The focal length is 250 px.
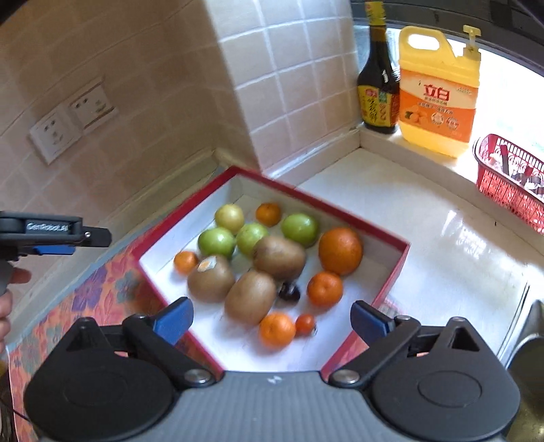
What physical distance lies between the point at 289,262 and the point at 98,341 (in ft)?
0.787

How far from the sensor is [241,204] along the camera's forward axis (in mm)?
428

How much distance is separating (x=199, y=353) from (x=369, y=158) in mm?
452

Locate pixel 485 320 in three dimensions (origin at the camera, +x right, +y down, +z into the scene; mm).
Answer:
(268, 100, 225)

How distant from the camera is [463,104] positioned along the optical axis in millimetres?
268

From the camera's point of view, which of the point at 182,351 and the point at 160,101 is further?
the point at 160,101

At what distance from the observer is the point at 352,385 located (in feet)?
0.174

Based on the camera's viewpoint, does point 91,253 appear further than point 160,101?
Yes

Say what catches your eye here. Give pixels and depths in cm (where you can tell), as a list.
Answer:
- red plastic basket [510,184]
- red box [391,278]: 22.7 cm
- yellow detergent jug [438,95]: 28.6 cm
- dark sauce bottle [378,85]: 36.2 cm

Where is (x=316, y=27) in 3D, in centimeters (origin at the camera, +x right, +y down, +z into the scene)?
(6.8, -33.6, 29.1)

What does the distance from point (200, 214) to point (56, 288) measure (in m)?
0.419

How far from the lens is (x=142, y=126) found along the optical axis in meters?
0.407

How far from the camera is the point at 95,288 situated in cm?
39.4

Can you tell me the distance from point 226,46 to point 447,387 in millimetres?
366

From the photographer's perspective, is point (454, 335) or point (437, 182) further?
point (437, 182)

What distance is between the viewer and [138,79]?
345 mm

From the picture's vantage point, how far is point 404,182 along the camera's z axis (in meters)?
0.404

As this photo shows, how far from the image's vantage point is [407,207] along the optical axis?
1.208 ft
